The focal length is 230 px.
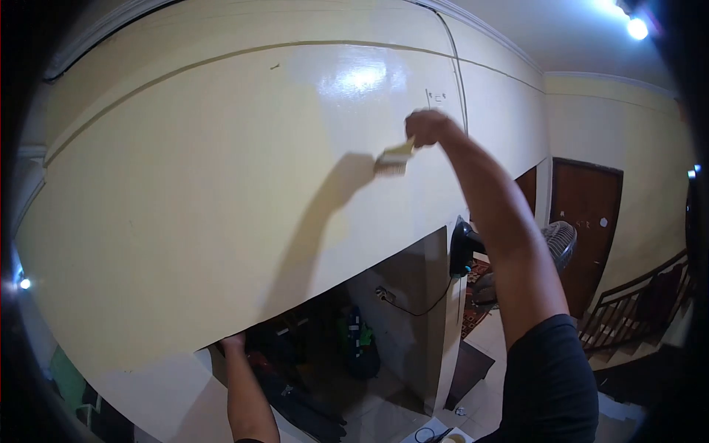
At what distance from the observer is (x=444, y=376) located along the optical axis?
1.237m

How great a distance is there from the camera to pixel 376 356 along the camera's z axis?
2.125m

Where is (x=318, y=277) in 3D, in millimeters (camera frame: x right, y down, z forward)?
(-94, 128, 540)

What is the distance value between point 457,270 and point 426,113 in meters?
0.678

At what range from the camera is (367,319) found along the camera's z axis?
2.121 metres

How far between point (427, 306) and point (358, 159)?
88.9 cm

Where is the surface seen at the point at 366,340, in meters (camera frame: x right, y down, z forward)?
(0.100, 1.179, 2.105)

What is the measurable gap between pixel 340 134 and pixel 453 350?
1.355 metres

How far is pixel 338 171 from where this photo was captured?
0.517m

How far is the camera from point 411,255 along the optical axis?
1.013m

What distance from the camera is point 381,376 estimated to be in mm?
2120

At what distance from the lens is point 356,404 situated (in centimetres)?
206.7

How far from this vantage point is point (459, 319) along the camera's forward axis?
1.044 metres

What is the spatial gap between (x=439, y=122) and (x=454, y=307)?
90.7 centimetres

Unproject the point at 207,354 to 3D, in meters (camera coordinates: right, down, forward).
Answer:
(-0.431, 0.371, 0.466)

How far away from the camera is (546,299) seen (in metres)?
0.159
